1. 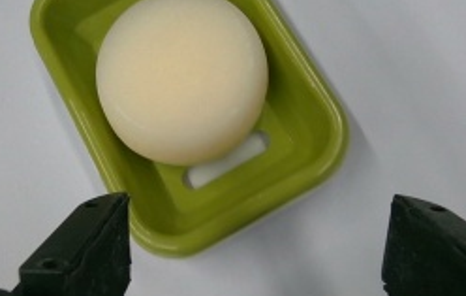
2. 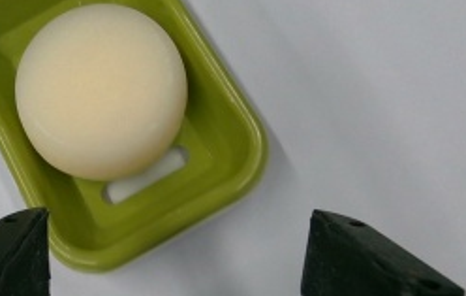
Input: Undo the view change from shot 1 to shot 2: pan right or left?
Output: Left
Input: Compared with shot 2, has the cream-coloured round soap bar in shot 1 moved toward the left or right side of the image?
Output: Right
